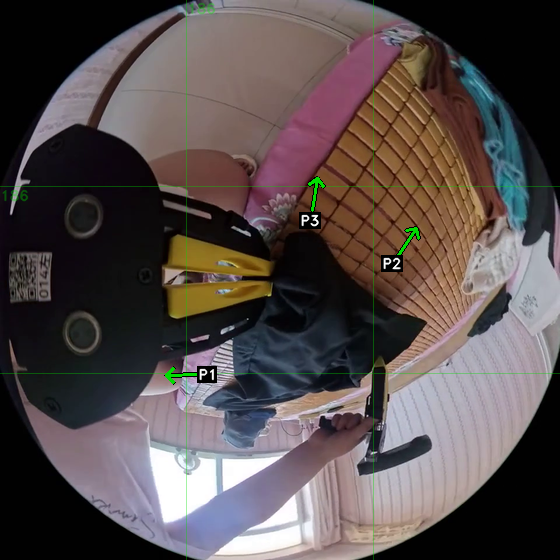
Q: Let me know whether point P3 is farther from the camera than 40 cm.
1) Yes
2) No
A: 2
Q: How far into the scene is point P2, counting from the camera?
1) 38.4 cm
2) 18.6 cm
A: 2
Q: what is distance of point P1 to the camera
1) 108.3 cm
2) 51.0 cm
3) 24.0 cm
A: 2
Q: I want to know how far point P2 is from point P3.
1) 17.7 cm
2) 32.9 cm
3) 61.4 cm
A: 1
